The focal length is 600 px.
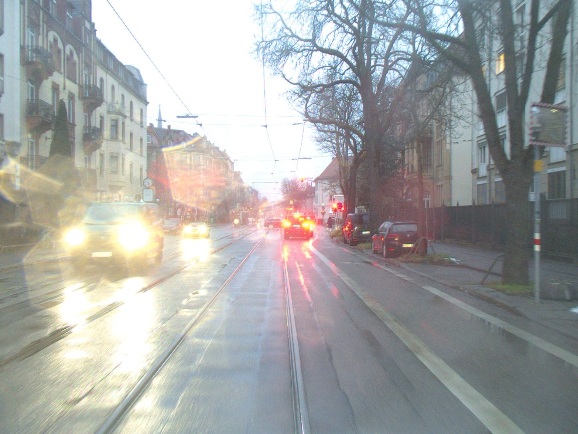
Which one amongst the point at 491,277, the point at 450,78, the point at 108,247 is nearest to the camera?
the point at 491,277

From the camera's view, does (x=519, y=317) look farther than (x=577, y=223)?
No

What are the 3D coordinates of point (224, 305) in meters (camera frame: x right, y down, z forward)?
(-1.11, 1.46, 10.32)

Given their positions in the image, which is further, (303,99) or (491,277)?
(303,99)

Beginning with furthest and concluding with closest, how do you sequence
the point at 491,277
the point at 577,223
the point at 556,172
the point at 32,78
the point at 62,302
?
the point at 32,78
the point at 556,172
the point at 577,223
the point at 491,277
the point at 62,302

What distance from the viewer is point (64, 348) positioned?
274 inches

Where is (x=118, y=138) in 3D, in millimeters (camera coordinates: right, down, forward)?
(-16945, -7424, 59234)

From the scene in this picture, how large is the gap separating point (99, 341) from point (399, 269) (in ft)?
41.8

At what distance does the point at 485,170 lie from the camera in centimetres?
4412

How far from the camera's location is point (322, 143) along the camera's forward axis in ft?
166

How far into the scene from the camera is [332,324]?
8.72m

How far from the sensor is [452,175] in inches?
2122

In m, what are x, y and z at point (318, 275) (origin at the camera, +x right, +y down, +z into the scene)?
(0.78, 1.47, 15.73)

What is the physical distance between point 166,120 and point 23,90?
54.9 ft

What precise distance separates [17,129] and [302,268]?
91.0ft

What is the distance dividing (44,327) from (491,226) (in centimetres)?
2140

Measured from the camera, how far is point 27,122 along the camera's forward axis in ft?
131

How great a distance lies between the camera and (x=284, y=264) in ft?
63.5

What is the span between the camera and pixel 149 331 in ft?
26.6

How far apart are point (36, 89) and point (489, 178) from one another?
32534mm

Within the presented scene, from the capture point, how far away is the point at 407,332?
8195 mm

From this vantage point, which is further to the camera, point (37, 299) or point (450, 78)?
point (450, 78)

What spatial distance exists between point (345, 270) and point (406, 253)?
18.1ft
